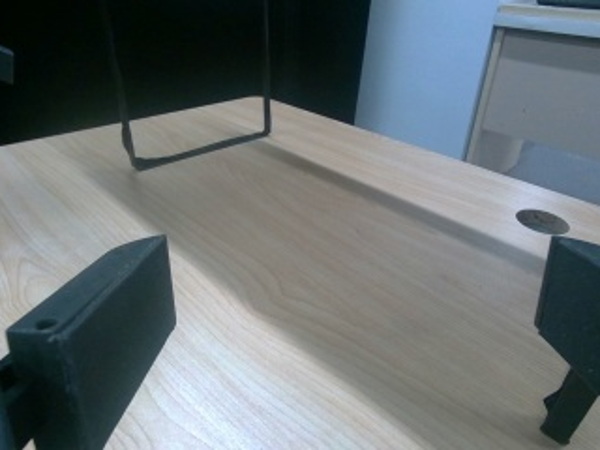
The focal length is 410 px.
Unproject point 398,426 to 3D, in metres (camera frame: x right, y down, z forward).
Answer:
(0.058, 0.119, 0.237)

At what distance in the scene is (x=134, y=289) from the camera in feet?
0.253

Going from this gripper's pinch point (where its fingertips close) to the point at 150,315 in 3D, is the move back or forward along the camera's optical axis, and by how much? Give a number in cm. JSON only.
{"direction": "back", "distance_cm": 2.8}

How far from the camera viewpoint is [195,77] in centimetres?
115.8

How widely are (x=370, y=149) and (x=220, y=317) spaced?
399 millimetres

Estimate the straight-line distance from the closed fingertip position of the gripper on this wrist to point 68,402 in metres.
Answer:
0.073

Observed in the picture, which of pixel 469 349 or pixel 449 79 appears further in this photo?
pixel 449 79

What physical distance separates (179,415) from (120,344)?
0.646 ft

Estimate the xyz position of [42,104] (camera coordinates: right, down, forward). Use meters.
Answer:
(-0.563, -0.265, 0.912)

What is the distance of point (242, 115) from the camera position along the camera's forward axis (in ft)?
2.423

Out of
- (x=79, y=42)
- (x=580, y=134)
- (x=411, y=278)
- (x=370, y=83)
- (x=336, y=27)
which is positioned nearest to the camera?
(x=411, y=278)

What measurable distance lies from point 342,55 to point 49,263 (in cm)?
155.5

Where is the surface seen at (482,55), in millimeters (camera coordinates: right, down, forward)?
(689, -639, 1497)

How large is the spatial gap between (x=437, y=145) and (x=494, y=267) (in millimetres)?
1507

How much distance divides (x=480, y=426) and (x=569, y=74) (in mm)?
1485

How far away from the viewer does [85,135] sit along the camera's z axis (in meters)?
0.625

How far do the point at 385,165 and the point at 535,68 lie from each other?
118.9cm

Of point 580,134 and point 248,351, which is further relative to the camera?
point 580,134

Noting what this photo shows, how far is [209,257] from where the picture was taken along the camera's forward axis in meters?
0.372

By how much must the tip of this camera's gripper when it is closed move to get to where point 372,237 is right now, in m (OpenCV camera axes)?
(0.059, 0.006, 0.296)

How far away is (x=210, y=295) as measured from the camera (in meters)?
0.329

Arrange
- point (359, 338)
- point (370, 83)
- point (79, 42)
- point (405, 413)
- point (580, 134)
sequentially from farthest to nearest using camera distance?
point (370, 83) > point (580, 134) > point (79, 42) > point (359, 338) > point (405, 413)

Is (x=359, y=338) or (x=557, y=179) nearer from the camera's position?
(x=359, y=338)

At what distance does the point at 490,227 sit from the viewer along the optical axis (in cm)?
42.8

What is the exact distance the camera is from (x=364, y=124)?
2.015 m

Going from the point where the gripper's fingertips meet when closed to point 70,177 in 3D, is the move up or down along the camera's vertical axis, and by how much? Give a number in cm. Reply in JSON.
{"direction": "up", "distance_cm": 6.5}

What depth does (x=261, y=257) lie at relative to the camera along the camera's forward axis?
373mm
